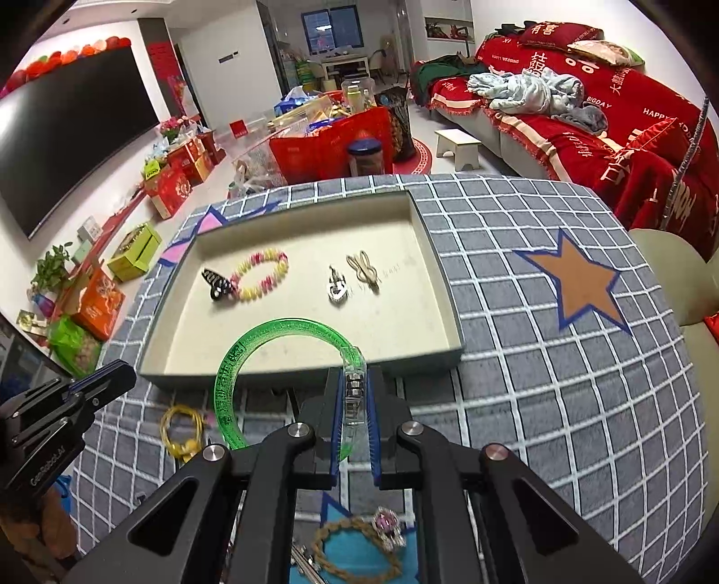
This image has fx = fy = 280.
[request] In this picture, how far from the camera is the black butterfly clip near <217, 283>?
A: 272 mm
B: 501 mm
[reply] A: 272 mm
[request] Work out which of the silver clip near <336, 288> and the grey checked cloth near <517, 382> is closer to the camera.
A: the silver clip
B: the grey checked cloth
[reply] B: the grey checked cloth
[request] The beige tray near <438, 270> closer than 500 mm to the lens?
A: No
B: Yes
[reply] B: Yes
